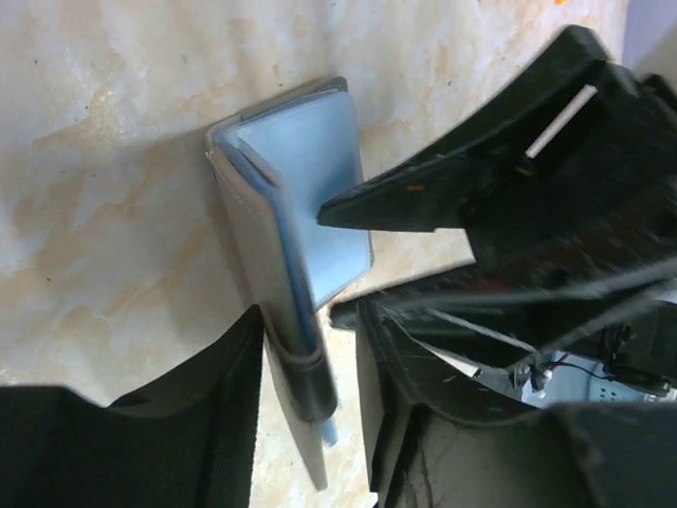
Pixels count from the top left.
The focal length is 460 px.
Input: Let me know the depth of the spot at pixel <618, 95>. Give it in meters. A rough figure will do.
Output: 0.16
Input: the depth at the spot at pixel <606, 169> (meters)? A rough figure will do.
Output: 0.16
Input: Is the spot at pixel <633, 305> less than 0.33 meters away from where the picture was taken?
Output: yes
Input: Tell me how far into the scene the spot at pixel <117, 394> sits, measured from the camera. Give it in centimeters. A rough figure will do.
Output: 16
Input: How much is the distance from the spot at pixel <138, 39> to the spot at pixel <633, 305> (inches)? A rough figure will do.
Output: 7
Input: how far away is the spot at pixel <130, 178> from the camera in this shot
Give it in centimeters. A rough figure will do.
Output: 15
